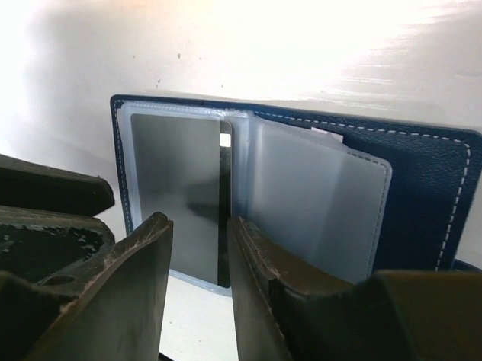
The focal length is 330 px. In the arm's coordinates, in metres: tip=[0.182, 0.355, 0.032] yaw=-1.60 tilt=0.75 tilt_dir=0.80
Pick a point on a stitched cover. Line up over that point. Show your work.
Stitched cover: at (434, 155)
Where the gripper would land: (212, 211)
Offset right in the picture ~ 0.081 m
Offset up in the picture ~ 0.041 m
Picture right, in the arm's axes = (cos(yaw), sin(yaw)) = (cos(-1.60), sin(-1.60)) = (-0.029, -1.000)
Picture up, in the arm's axes = (-sin(yaw), cos(yaw)) = (1.000, -0.029)
Move = offset right * picture right + offset up * picture up = 0.081 * (-0.029, -1.000) + 0.041 * (1.000, -0.029) = (0.039, -0.082) m
Target = tip + move = (0.182, 0.355) + (0.039, -0.082) = (0.221, 0.273) m
Distance to move = sqrt(0.039**2 + (-0.082)**2) = 0.091 m
Lined up before the move (within 0.02 m)? 0.091 >= 0.02, so no
